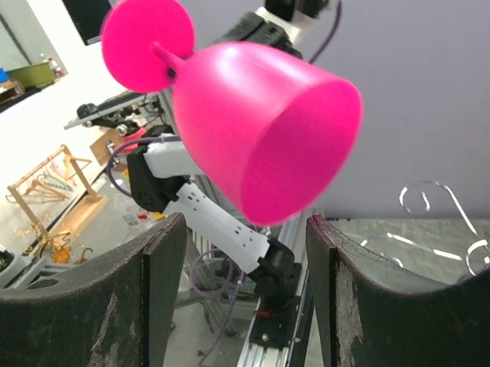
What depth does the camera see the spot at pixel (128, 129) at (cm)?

150.2

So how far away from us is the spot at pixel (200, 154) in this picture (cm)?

17.0

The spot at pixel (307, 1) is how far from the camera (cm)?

32.8

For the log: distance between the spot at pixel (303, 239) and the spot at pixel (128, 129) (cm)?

99.9

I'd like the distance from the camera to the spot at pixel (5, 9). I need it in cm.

279.7

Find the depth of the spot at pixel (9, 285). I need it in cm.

94.4

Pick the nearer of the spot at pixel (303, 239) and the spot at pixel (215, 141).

spot at pixel (215, 141)

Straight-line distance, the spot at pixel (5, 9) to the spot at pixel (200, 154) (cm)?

353.7

